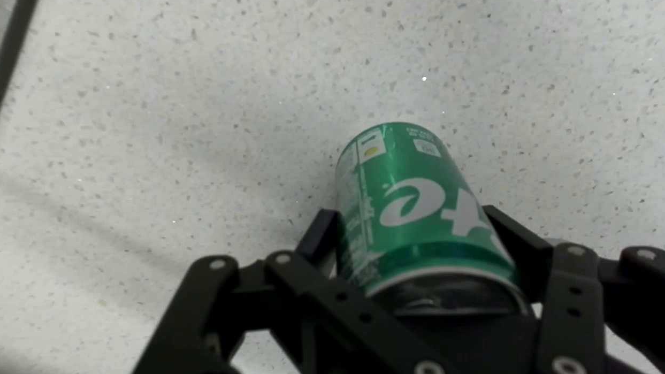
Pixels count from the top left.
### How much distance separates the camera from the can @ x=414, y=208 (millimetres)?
I'd say 125 mm.

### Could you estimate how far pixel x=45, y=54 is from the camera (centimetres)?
Depth: 17.4 cm.

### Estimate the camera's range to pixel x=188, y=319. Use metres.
Pixel x=188, y=319 sits about 0.093 m away.

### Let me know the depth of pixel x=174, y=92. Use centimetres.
The camera is 18.2 cm from pixel x=174, y=92.

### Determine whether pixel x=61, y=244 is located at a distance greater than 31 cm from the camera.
No.

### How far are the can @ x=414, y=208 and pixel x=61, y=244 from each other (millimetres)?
It's about 206 mm.

